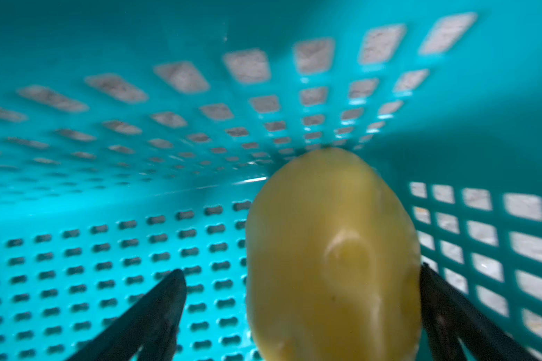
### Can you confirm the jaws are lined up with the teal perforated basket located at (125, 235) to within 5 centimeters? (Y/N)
N

